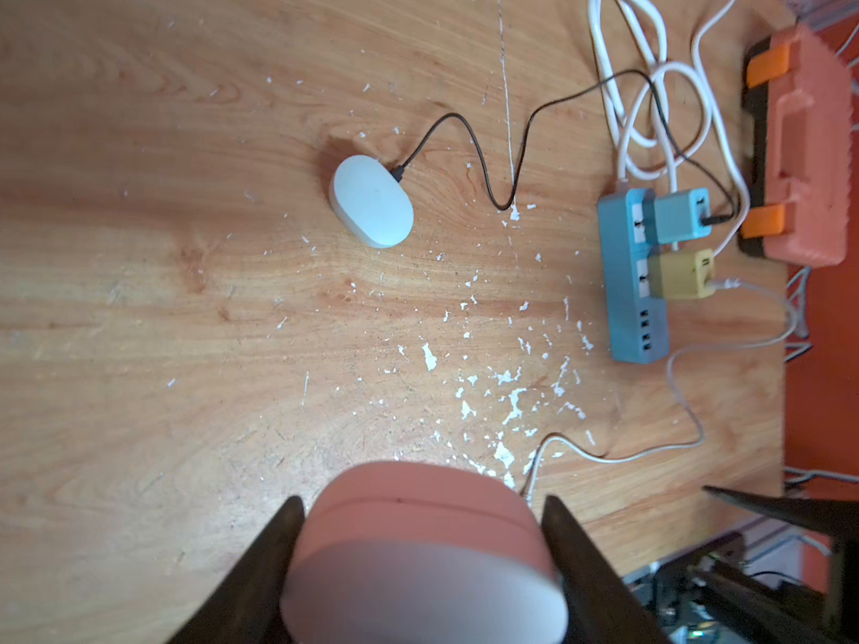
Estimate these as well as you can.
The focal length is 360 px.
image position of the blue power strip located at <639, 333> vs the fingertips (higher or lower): Higher
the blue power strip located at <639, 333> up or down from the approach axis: Down
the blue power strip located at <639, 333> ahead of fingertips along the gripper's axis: 239 mm
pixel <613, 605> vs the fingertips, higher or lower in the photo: Lower
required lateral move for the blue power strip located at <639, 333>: Right
